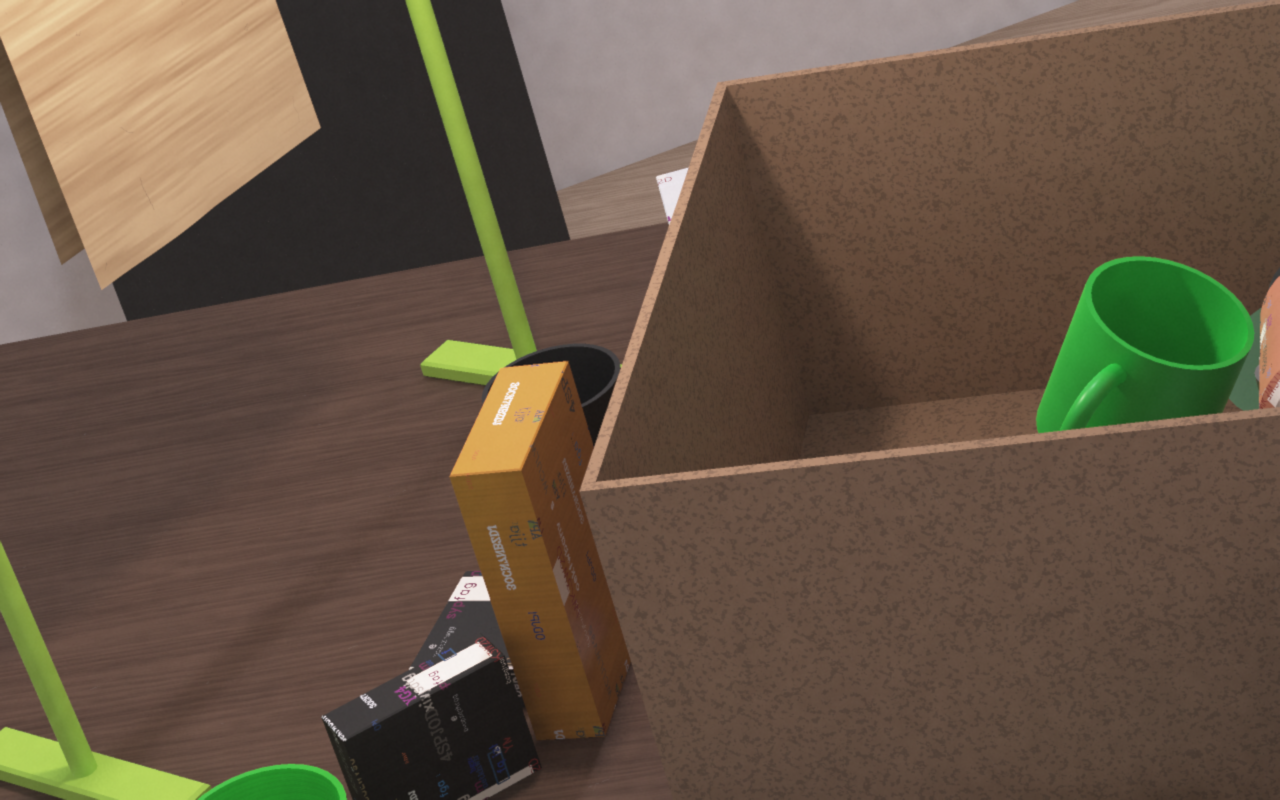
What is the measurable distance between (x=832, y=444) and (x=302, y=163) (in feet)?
5.161

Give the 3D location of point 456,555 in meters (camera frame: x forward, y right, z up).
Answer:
(1.620, -0.106, -0.090)

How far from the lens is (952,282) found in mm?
1586

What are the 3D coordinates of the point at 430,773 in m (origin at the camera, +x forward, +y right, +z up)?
(1.393, -0.104, -0.185)

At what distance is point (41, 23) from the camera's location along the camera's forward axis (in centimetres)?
140.6

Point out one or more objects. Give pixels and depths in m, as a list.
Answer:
- box [542,549]: 1.378 m

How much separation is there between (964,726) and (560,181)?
9.525 ft

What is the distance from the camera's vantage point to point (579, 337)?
1.807m

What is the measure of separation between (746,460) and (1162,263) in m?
0.268

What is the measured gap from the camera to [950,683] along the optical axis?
1.241 meters

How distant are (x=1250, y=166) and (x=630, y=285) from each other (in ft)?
1.565

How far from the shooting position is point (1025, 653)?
1.225 m

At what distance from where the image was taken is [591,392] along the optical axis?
156.9cm

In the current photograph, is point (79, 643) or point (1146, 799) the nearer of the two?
point (1146, 799)

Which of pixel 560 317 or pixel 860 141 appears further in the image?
pixel 560 317

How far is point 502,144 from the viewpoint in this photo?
3418mm

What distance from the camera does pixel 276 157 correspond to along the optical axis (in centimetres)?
154.6

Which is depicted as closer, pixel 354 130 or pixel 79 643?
pixel 79 643
